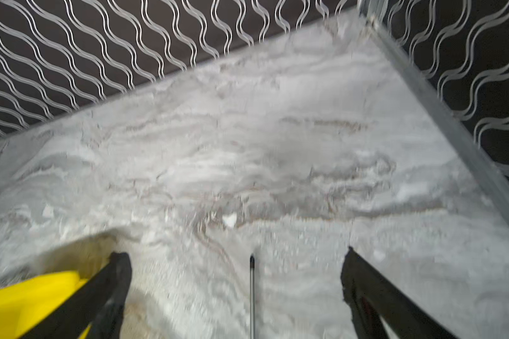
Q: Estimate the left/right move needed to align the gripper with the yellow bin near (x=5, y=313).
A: Left by 32.7 centimetres.
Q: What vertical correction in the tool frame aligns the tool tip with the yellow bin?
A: Down by 24.7 centimetres.
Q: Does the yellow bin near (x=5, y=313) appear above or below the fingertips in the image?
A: Below.
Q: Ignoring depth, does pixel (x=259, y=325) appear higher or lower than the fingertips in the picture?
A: Lower.
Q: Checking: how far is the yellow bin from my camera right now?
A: 30.0 centimetres.
